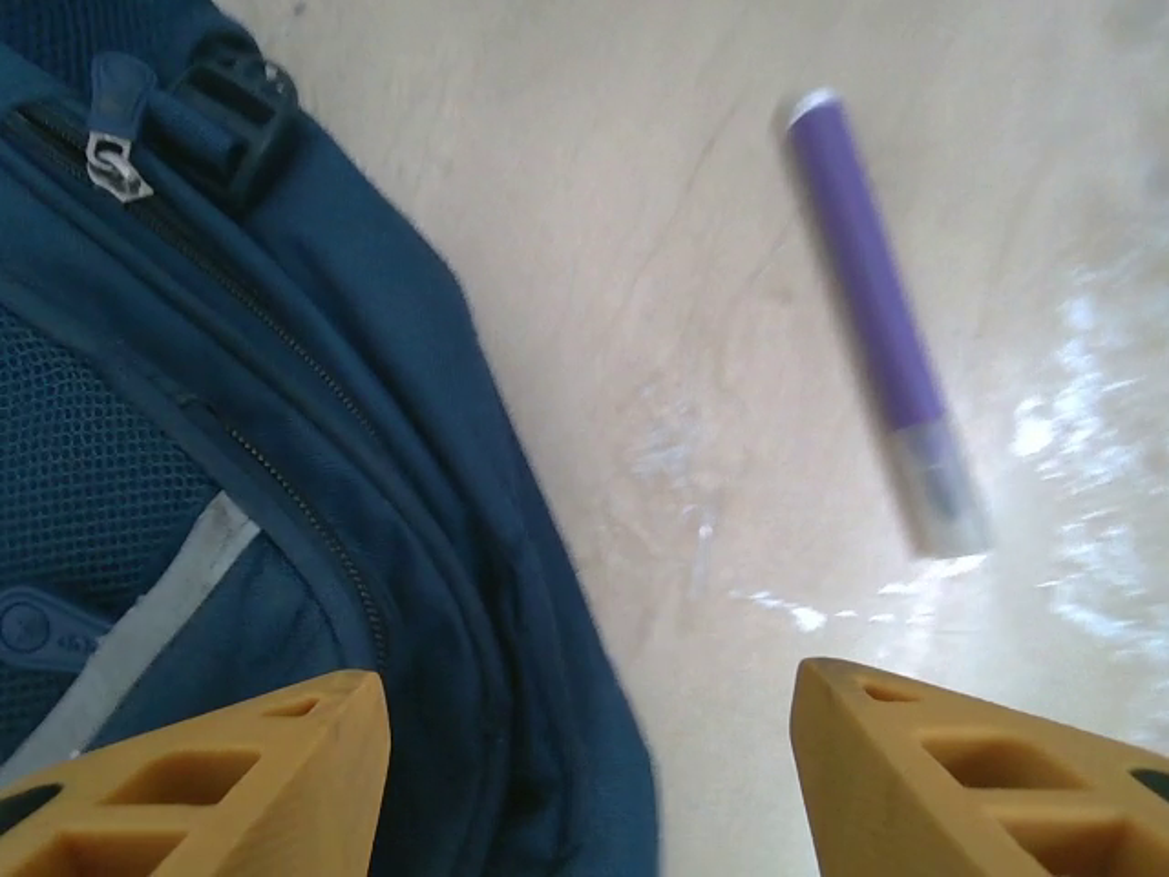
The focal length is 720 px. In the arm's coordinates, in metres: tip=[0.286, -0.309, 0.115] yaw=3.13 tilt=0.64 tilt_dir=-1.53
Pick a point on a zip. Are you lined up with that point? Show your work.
Zip: at (46, 132)
Going straight down, the gripper lands at: (595, 631)
Error right in the image: about -0.119 m
Error up in the image: about 0.109 m
Image right, in the arm's axes = (cos(yaw), sin(yaw)) = (cos(3.13), sin(3.13)) = (-1.000, 0.012)
Image up, in the arm's axes = (-sin(yaw), cos(yaw)) = (-0.012, -1.000)
Move = error right * image right + error up * image up = -0.119 * (-1.000, 0.012) + 0.109 * (-0.012, -1.000) = (0.118, -0.110) m
Target = tip + move = (0.286, -0.309) + (0.118, -0.110) = (0.404, -0.419) m
Distance to move = sqrt(0.118^2 + (-0.110)^2) = 0.161 m
Lined up (within 0.02 m)? 0.161 >= 0.02, so no
